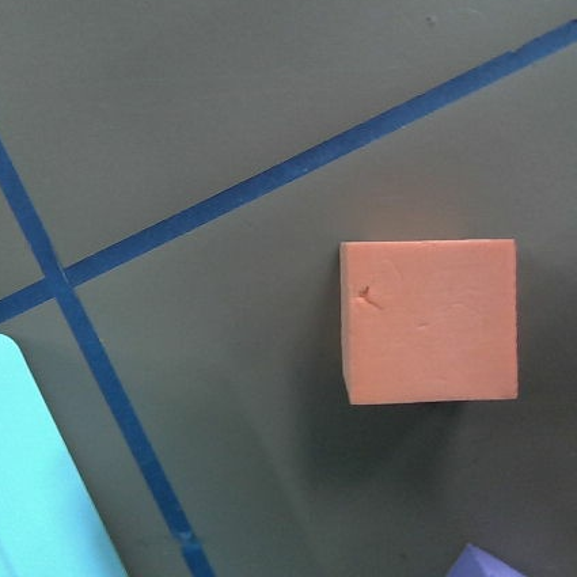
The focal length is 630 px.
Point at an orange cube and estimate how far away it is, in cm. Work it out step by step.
Pixel: (428, 306)
Edges: (343, 323), (515, 320)
Size in the image = sqrt((515 - 343)**2 + (323 - 320)**2) = 172 px
True size ~ 6.4 cm
Distance = focal length * true size / size in the image = 630 * 6.4 / 172 = 23.4 cm
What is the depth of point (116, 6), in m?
0.292
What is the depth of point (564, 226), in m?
0.294
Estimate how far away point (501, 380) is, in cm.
23.6
